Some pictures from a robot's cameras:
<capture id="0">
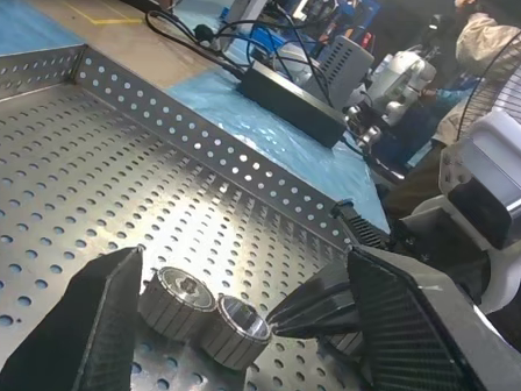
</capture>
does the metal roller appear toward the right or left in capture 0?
left
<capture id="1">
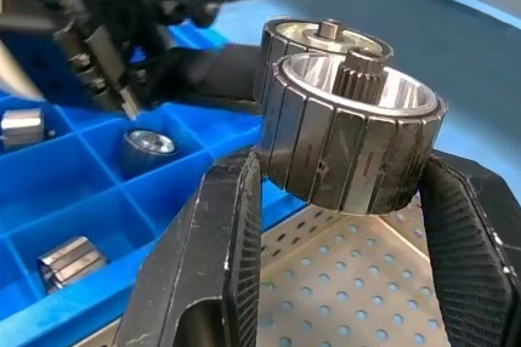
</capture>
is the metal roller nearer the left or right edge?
right
